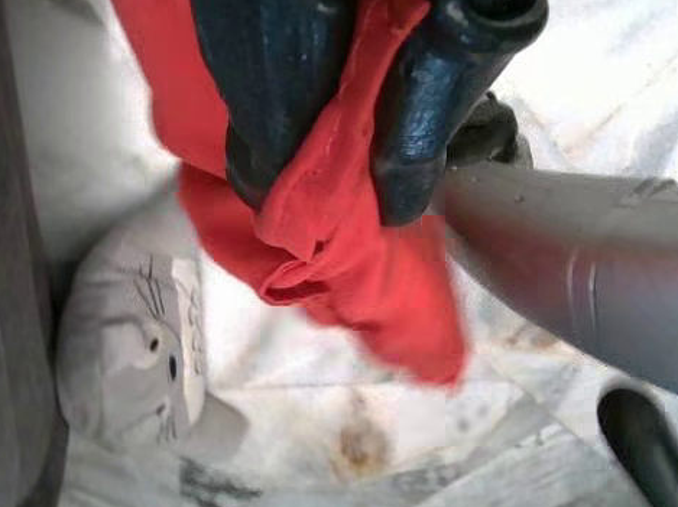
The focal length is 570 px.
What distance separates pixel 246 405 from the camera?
1016 millimetres

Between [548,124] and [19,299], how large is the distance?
29.36 inches

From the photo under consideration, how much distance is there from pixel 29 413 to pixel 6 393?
5.9 cm

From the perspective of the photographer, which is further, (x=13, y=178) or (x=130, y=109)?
(x=130, y=109)

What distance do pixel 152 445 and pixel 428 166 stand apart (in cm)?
87.0

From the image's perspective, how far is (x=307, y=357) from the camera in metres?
0.986

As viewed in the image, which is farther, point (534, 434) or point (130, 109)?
point (534, 434)

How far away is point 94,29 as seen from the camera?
0.671m

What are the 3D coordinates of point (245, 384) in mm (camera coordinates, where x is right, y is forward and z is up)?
(-163, 991, -227)

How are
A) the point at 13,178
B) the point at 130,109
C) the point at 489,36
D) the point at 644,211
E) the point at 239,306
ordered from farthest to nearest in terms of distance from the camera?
the point at 239,306
the point at 130,109
the point at 13,178
the point at 644,211
the point at 489,36

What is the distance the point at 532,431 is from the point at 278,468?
53.0cm

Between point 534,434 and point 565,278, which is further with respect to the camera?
point 534,434

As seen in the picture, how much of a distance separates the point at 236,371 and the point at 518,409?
578 millimetres

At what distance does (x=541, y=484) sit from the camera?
1320mm

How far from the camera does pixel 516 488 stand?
130.8 cm

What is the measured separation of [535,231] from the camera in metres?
0.305

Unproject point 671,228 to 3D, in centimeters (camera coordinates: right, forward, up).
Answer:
(14.4, 25.5, 1.1)

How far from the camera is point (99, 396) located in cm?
71.5

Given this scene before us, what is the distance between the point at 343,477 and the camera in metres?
1.172

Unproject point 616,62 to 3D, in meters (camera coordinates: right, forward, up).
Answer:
(0.403, 0.842, 0.278)

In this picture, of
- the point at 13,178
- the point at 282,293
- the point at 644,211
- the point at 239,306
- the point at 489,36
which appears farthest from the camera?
the point at 239,306

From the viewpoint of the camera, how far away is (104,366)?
0.702 metres

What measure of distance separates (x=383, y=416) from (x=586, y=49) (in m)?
0.716
